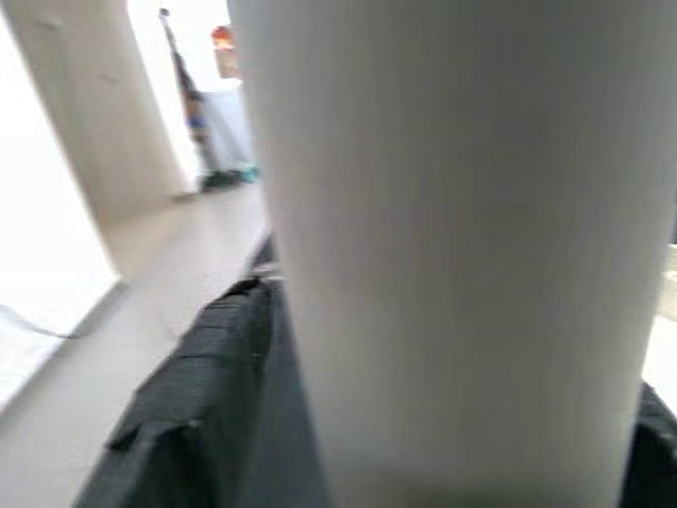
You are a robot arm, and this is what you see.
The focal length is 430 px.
> is pixel <445, 258> closer than 10 cm to the camera
yes
> How far back from the lens is pixel <237, 363>? Round it. Tell me briefly.
Estimated at 7 cm.
> If you stretched a string from pixel <185, 367> straight to pixel <553, 169>, how long would it be? Round it. Answer in a sentence.
My estimate is 6 cm.
> How far apart are pixel <445, 258> and pixel <237, 363> in real space, point to point? Round it. Answer in a sentence.
It's about 4 cm.
